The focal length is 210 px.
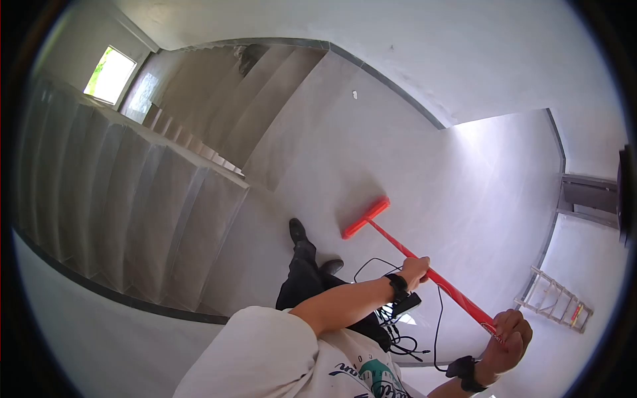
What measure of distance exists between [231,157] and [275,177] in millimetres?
431

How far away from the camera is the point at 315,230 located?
1.291m

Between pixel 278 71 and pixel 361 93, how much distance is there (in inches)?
23.85

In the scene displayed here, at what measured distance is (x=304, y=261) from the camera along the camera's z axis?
2.573 ft

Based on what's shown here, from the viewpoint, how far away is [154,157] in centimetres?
74.7

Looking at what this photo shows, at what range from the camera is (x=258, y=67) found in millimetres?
1253

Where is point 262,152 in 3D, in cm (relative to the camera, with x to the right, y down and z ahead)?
(-37.3, -28.2, 121.1)

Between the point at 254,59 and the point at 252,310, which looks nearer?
the point at 252,310

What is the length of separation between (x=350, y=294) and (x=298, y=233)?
0.913 m

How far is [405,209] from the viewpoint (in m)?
1.395

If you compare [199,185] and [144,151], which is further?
[199,185]

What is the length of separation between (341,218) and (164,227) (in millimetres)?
1061

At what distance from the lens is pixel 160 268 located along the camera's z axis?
90.2cm

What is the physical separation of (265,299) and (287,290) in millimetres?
918

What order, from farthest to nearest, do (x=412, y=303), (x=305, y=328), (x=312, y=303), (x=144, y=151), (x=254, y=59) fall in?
1. (x=254, y=59)
2. (x=144, y=151)
3. (x=412, y=303)
4. (x=312, y=303)
5. (x=305, y=328)

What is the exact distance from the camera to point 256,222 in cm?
125.4

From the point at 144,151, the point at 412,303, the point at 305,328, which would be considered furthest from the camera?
the point at 144,151

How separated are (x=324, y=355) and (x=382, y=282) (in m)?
0.206

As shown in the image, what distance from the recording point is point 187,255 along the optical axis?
1023 mm

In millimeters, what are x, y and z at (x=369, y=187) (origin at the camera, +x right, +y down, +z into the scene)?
(296, -67, 1278)

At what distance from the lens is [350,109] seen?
4.005 feet

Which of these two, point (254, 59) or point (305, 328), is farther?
point (254, 59)

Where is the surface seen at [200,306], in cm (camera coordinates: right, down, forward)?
(-90.3, 80.4, 115.6)
